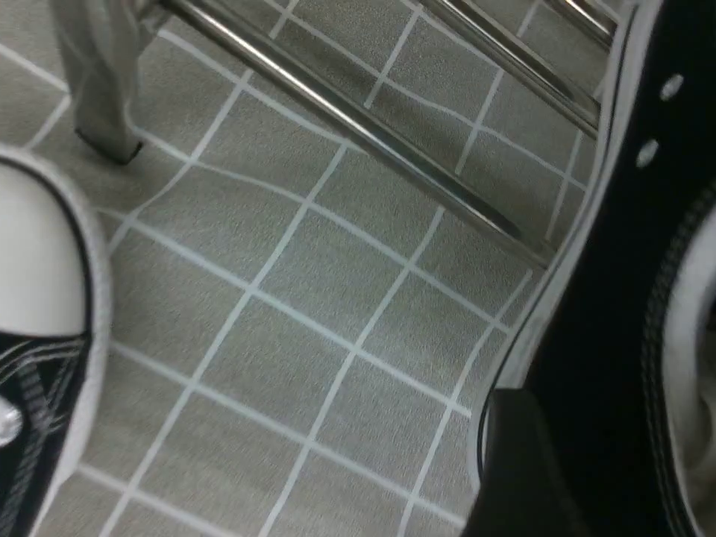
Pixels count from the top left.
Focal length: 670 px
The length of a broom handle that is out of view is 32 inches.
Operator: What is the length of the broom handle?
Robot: 32 inches
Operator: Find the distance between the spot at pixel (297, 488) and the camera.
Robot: 25.1 centimeters.
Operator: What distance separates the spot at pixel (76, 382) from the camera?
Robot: 20.1 centimeters.
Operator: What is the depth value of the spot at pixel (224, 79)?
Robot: 27.9 centimeters.
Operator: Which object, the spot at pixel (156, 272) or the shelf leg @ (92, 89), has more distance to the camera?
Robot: The spot at pixel (156, 272).
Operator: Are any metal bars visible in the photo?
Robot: Yes, they are visible.
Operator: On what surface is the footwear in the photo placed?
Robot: A grey cloth or mat
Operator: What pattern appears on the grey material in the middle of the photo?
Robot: It has a grid of pale lines that forms squares.
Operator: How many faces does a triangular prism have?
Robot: A triangular prism has five faces.
